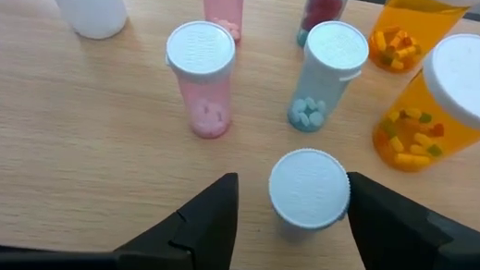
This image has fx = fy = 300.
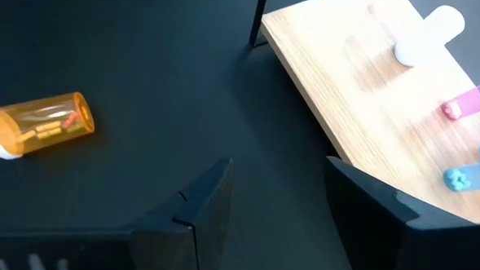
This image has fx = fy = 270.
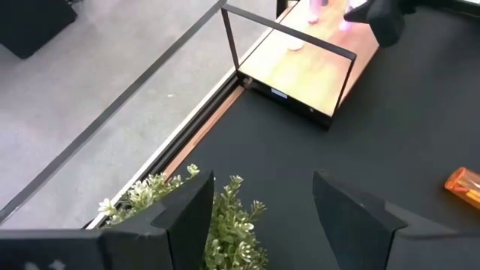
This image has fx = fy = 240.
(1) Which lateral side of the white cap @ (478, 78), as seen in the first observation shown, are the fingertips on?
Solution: left
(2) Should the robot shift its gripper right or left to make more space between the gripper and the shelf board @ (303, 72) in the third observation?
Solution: left
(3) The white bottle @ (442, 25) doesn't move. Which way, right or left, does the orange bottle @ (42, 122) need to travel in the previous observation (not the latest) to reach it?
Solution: right
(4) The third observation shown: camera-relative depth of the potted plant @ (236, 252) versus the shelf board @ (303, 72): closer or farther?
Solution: closer
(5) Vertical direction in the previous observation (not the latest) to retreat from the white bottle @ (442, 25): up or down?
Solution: down
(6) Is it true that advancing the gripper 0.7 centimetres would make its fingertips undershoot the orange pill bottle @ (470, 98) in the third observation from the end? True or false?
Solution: true
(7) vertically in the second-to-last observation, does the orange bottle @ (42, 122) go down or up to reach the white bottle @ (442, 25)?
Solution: up
